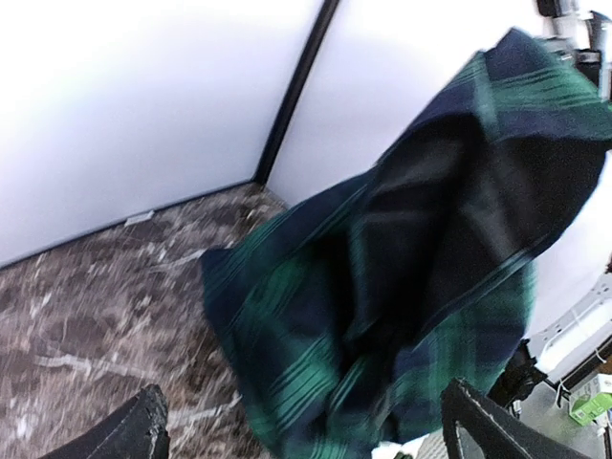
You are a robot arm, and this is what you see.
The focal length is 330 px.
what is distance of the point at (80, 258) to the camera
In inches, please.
17.9 in
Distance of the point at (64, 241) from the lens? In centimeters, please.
46.7 cm
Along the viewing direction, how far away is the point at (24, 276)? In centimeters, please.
37.7 cm
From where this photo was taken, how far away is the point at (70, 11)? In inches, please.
11.0 in
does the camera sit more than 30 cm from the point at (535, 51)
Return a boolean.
False
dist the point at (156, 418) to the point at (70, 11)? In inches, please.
18.0 in
